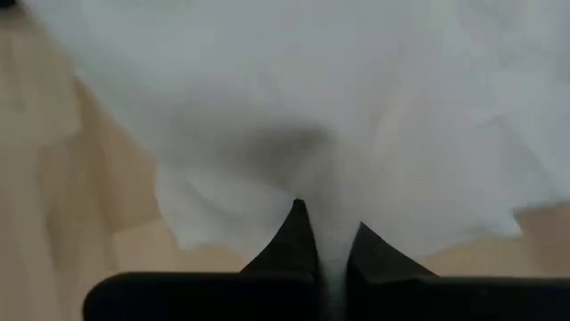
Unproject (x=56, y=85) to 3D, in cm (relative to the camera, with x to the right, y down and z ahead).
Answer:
(-17.7, -5.9, 22.1)

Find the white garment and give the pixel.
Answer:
[329, 214]

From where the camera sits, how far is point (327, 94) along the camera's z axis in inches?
7.19

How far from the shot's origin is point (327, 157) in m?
0.179

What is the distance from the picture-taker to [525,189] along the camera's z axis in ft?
0.528

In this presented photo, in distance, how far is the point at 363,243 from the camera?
71 millimetres

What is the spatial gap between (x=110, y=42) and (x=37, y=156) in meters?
0.103

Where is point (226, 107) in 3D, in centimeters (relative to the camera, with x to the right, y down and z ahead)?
(-4.0, -3.6, 19.0)

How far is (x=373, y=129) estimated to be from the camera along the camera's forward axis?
0.177m

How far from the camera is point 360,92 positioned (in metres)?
0.180

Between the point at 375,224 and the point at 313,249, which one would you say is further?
the point at 375,224

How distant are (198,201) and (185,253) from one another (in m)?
0.035

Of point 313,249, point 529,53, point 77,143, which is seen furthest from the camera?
point 77,143

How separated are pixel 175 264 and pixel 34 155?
0.462ft

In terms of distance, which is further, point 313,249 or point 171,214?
point 171,214

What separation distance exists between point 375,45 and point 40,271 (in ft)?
0.919

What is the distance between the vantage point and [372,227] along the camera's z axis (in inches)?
6.72

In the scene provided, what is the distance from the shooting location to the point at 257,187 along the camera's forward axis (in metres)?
0.188
